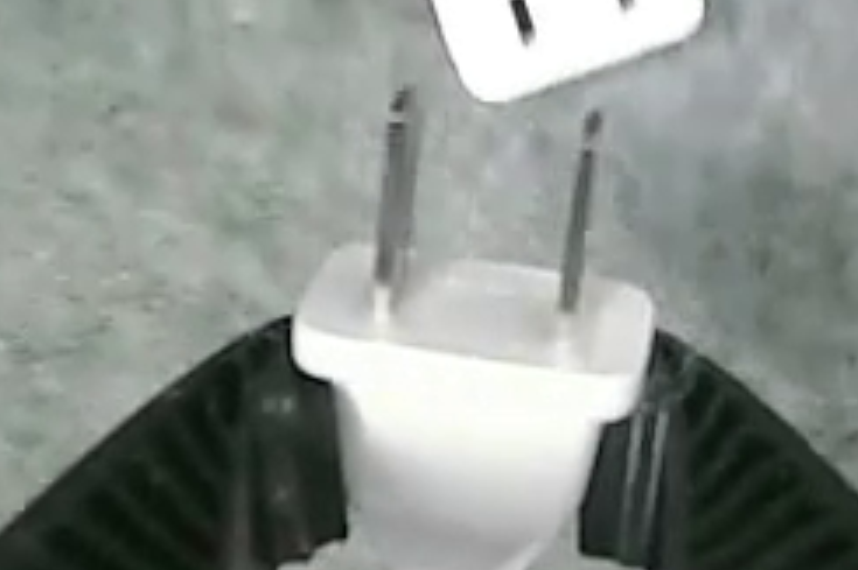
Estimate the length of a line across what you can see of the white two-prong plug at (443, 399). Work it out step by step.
Actual size ≈ 2.4 cm
Edge pixels: (290, 334), (590, 462)
Size in pixels = √((590 - 290)² + (462 - 334)²) = 326 px
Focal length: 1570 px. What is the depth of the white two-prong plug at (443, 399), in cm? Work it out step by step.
Distance from the camera = focal length × actual size / size in pixels = 1570 × 2.4 / 326 = 11.6 cm
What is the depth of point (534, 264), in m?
0.212
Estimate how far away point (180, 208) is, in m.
0.203
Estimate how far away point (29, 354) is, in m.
0.208
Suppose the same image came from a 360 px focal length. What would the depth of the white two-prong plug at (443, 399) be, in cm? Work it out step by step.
Distance from the camera = focal length × actual size / size in pixels = 360 × 2.4 / 326 = 2.7 cm
